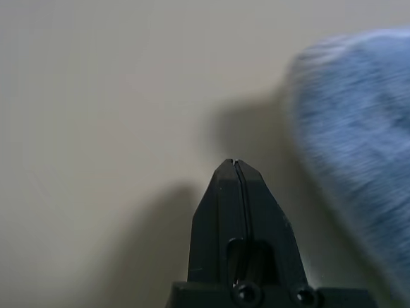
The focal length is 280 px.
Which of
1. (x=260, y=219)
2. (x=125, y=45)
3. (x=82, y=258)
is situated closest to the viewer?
(x=260, y=219)

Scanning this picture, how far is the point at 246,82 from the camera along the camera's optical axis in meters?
0.176

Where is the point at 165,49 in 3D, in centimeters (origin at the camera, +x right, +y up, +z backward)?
(-2.7, 7.0, -18.8)

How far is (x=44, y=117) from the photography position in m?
0.167

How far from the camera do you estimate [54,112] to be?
16.9 cm

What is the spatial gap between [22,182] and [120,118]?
0.203ft

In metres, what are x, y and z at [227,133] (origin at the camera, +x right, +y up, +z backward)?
(0.013, 0.012, -0.163)

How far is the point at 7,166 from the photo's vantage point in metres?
0.153

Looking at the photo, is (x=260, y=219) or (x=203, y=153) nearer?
(x=260, y=219)

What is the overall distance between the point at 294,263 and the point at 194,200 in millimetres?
80

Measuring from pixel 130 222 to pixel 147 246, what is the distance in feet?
0.050

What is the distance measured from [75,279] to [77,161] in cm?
6.1

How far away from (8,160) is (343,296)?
0.171 meters

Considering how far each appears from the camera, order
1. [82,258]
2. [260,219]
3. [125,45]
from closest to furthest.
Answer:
[260,219]
[82,258]
[125,45]

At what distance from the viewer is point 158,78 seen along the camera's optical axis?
17.9cm

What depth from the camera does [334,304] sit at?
0.060 m

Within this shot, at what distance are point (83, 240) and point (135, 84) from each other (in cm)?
9.7

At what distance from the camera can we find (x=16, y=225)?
0.464ft

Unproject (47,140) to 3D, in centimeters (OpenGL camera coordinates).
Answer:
(-9.0, 0.8, -16.1)

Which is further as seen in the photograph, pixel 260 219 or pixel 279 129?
pixel 279 129

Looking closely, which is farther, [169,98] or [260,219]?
[169,98]

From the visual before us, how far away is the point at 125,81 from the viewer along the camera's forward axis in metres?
0.178

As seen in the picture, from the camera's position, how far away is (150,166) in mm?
156
